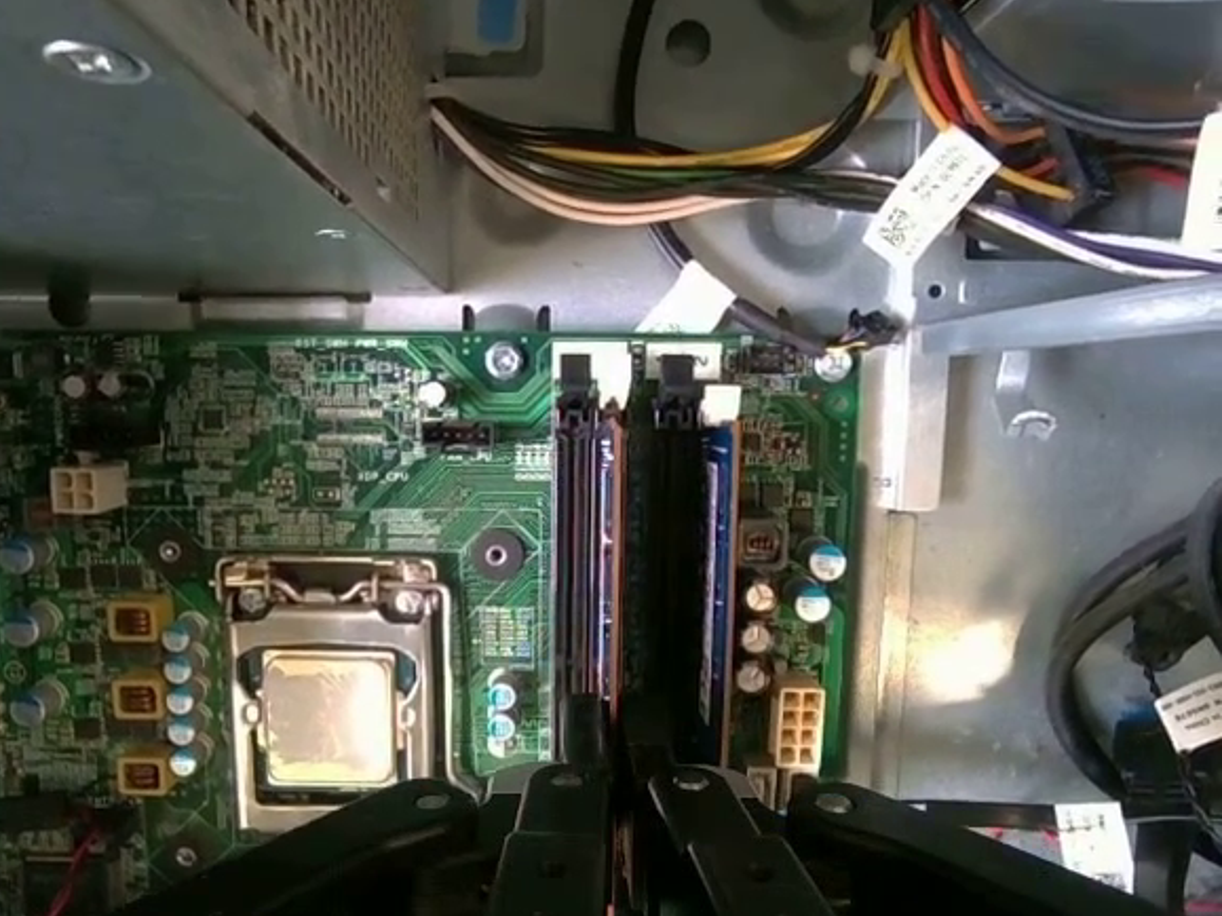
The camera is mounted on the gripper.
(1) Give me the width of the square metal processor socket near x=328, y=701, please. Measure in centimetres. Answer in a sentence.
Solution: The width of the square metal processor socket near x=328, y=701 is 3.0 cm.
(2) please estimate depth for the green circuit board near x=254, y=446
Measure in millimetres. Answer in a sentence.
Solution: Seen from the camera, the green circuit board near x=254, y=446 lies at a depth of 187 mm.
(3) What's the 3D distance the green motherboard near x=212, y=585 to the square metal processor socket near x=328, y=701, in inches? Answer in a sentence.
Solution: The estimated distance from the square metal processor socket near x=328, y=701 to the green motherboard near x=212, y=585 is 1.5 in.
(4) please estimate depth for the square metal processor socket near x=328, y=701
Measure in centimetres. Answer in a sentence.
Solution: From the lens, the square metal processor socket near x=328, y=701 is about 18.9 cm away.
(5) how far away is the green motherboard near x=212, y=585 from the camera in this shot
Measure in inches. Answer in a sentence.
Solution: Along the camera's viewing axis, the green motherboard near x=212, y=585 is 7.5 in out.
